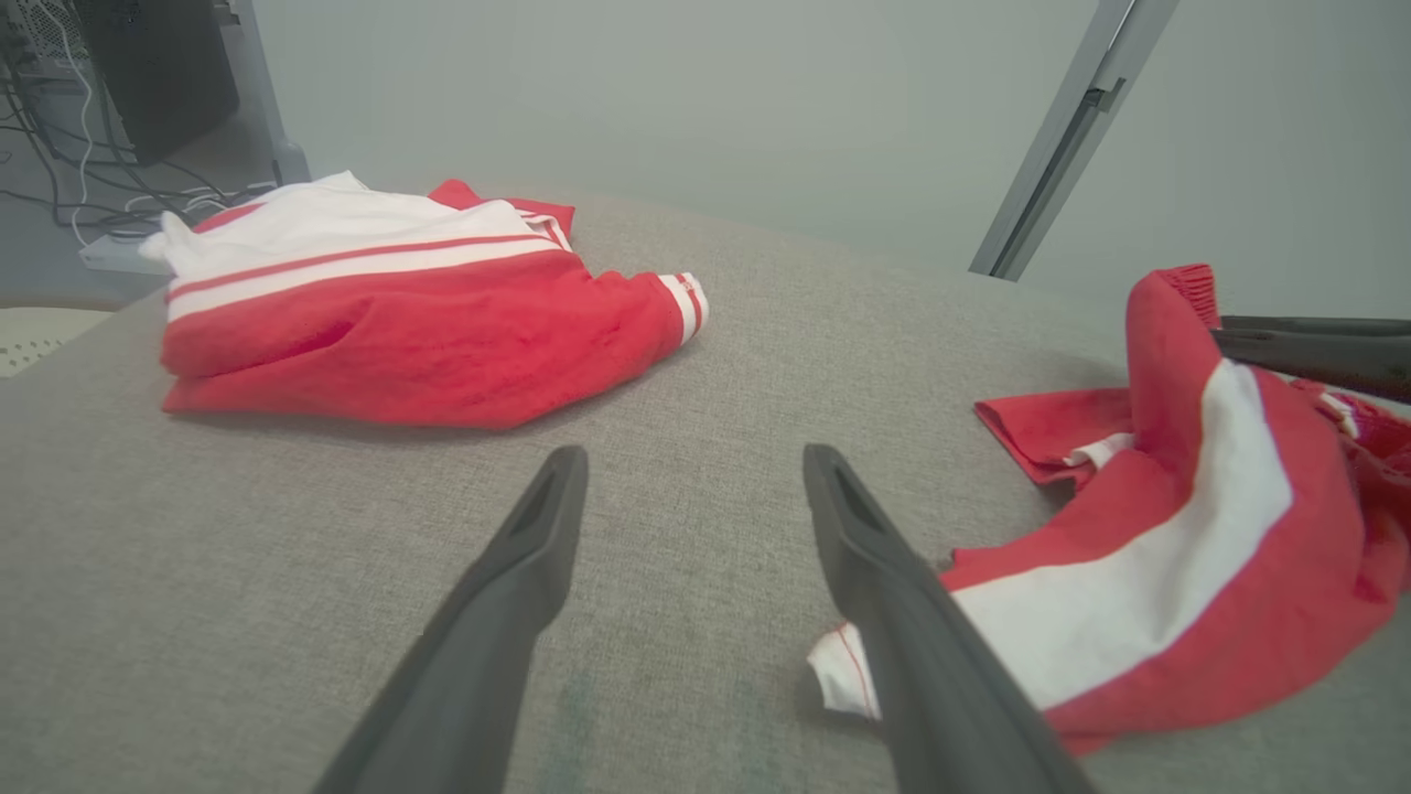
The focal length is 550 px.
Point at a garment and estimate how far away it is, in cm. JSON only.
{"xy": [379, 307], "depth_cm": 17.8}
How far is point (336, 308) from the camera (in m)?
0.179
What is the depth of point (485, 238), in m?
0.231
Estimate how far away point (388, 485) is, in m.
0.182
